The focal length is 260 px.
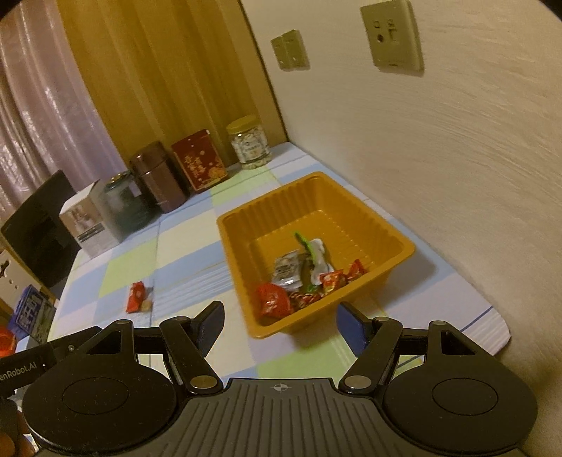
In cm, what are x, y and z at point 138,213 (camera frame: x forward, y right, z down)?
(67.6, -40.2, -8.6)

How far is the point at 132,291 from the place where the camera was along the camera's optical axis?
451 millimetres

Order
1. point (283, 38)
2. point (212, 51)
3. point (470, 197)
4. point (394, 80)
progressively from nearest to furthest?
1. point (470, 197)
2. point (394, 80)
3. point (283, 38)
4. point (212, 51)

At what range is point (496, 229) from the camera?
0.207m

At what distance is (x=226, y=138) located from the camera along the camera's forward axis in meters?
0.745

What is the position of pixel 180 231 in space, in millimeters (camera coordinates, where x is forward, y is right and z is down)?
(609, -240, -31)

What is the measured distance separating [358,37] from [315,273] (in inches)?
12.95

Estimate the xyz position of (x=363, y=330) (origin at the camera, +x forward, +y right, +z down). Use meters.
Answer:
(0.097, 0.033, 0.034)

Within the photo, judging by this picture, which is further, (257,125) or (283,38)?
(257,125)

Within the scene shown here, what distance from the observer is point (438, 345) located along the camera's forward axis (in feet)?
0.223

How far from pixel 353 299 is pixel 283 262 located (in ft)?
0.399

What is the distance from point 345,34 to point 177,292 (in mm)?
505

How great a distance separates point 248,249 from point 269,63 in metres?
0.532

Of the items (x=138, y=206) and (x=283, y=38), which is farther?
(x=138, y=206)

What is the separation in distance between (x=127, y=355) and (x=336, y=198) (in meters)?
0.400

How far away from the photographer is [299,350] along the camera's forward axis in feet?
0.986

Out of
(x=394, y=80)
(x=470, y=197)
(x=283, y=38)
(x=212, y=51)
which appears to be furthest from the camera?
(x=212, y=51)

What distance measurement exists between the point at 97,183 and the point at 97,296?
33.3 cm

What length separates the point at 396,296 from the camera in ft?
1.011

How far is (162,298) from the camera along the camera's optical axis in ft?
1.477

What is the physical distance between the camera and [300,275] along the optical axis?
35.3 centimetres

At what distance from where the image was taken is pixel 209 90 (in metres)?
0.646

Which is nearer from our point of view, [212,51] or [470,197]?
[470,197]
